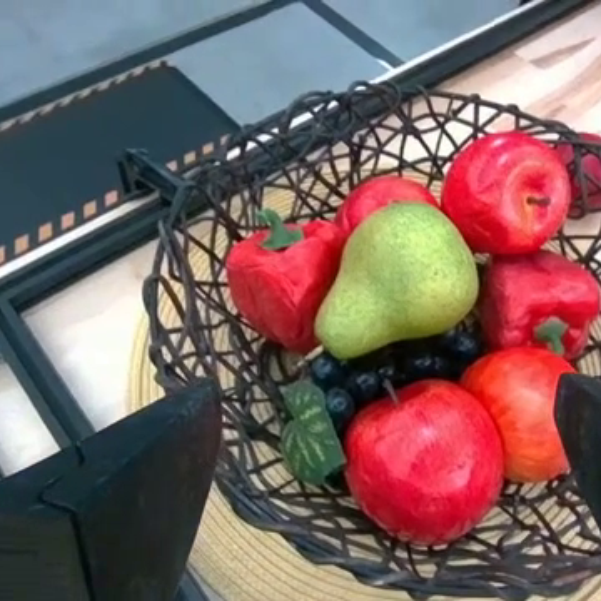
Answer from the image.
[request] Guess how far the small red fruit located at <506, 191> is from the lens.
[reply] Roughly 0.324 m
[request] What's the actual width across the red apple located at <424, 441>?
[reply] Roughly 0.078 m
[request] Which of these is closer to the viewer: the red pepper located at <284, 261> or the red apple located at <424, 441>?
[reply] The red apple
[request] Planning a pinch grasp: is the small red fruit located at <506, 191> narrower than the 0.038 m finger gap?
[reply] No
